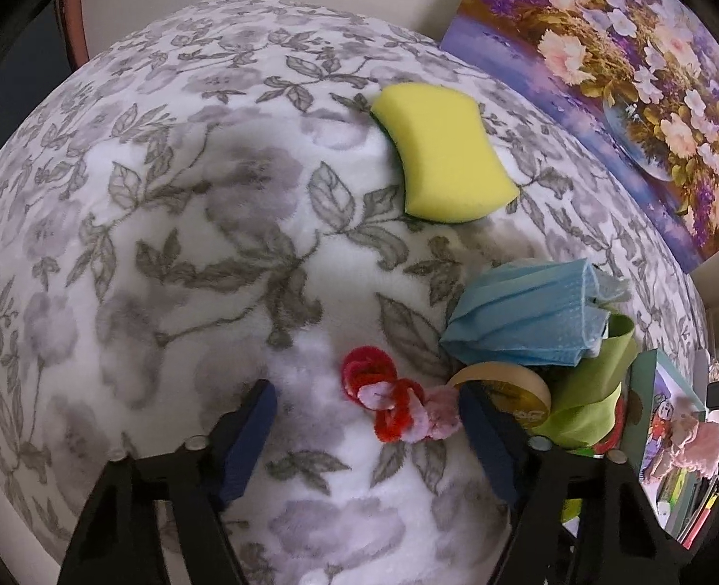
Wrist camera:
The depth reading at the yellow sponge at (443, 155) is 15.2 centimeters.
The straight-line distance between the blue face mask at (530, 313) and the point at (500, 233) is 11.6 centimeters.
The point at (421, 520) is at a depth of 11.6 centimeters.
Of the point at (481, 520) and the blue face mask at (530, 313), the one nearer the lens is the blue face mask at (530, 313).
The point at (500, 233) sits 18.7 centimeters from the camera.
